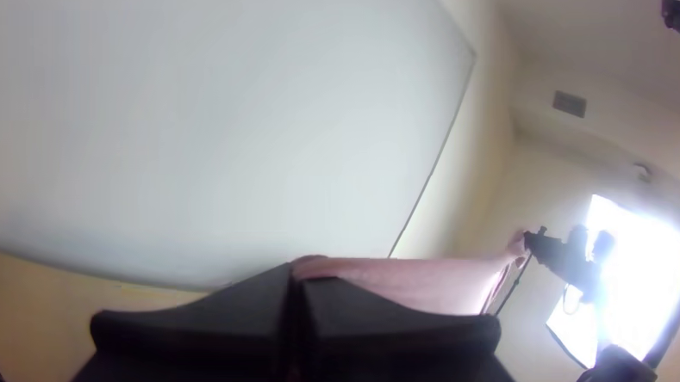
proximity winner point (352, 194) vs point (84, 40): point (84, 40)
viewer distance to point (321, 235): 1.029 m
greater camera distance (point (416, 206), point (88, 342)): point (416, 206)
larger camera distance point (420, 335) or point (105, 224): point (105, 224)
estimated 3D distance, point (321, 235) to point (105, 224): 0.692 m
